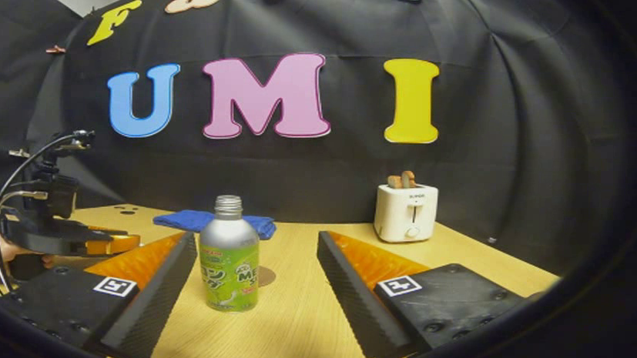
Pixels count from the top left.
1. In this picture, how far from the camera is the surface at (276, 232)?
23.9 inches.
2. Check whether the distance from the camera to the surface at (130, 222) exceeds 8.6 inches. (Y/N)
Y.
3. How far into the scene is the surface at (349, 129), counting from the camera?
24.7 inches.
